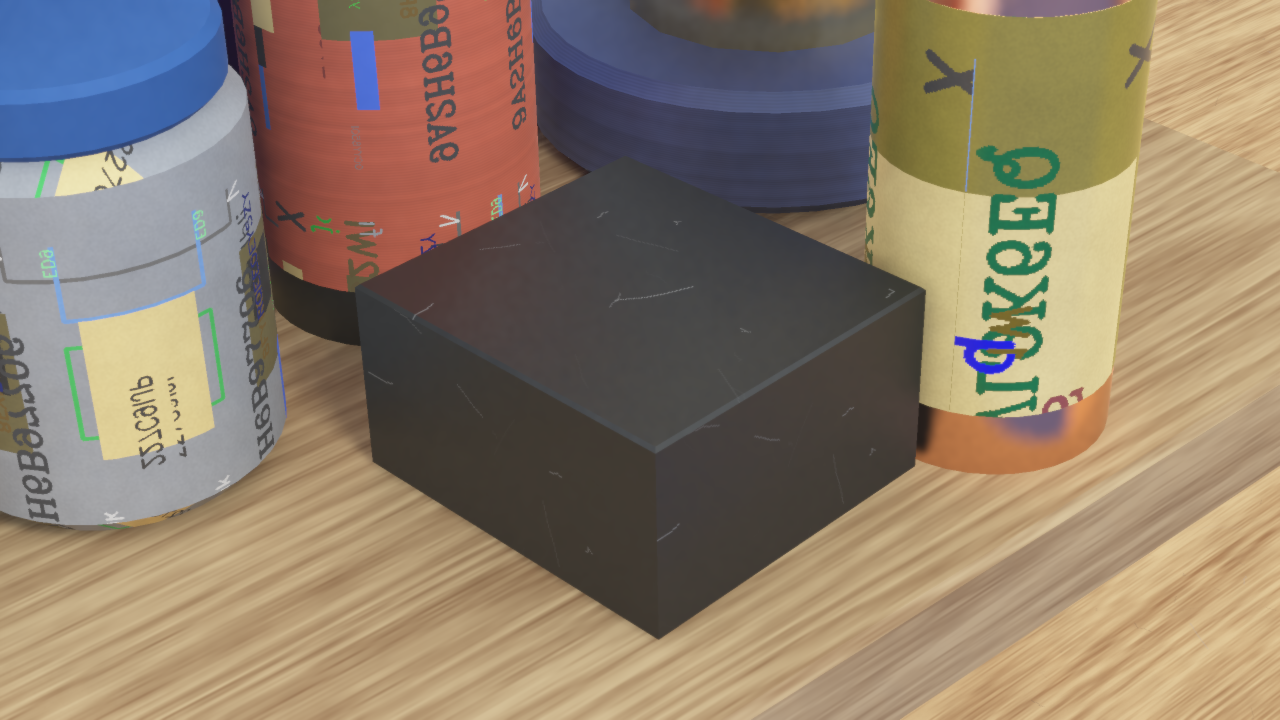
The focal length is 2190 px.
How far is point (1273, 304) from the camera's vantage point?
529 millimetres

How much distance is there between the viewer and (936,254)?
448 mm

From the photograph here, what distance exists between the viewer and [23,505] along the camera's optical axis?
453mm

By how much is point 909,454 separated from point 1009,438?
0.071 ft

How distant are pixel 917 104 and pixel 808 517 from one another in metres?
0.09

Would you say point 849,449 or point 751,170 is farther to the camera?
point 751,170

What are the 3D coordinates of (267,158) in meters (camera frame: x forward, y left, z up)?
(0.506, 0.086, 0.047)

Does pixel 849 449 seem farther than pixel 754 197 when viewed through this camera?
No

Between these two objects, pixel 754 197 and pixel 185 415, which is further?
pixel 754 197

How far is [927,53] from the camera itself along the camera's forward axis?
427mm

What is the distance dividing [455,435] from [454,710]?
6.3 cm

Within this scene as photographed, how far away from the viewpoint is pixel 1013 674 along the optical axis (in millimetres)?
1444

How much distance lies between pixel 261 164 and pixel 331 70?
40 mm

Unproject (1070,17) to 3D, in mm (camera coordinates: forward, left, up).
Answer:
(415, -82, 65)

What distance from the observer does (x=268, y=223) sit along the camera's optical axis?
51.9cm

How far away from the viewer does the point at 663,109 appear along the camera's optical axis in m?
0.56

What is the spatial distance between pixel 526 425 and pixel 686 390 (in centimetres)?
3.4

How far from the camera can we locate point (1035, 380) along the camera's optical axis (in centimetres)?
46.0

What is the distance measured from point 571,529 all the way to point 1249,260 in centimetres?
20.9

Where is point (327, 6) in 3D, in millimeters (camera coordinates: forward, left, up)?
(473, 68, 76)

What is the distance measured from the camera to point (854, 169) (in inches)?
22.17
